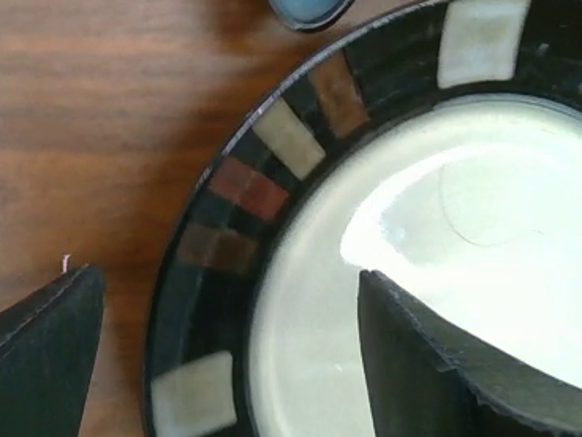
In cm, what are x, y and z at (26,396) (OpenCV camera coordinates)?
(-4.3, 2.9, 10.0)

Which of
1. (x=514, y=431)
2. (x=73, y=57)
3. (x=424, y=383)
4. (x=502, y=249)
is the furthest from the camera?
(x=502, y=249)

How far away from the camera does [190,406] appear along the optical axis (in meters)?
0.18

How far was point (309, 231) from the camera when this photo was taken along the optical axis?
188 millimetres

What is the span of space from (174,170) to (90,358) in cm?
8.2

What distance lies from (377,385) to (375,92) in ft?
0.28

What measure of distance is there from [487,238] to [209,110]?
0.10 meters

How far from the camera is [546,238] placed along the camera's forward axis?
221mm

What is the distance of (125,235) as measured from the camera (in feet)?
0.68

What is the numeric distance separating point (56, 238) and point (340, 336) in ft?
0.32

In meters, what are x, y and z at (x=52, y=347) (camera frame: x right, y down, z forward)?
(-0.044, 0.024, 0.113)

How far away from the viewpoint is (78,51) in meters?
0.19

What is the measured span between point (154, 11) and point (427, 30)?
8.7cm

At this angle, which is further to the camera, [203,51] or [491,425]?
[203,51]

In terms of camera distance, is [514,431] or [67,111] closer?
[514,431]

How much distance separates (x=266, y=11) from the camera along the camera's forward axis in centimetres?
20.7

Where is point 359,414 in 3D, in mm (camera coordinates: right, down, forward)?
(23, 65, 212)

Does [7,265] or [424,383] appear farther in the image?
[7,265]

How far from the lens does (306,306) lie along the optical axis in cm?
19.5

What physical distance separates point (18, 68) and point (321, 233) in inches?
4.18

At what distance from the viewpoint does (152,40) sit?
0.20 m

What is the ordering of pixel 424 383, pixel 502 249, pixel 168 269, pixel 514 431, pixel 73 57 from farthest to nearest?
1. pixel 502 249
2. pixel 73 57
3. pixel 168 269
4. pixel 424 383
5. pixel 514 431

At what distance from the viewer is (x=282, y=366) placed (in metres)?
0.20
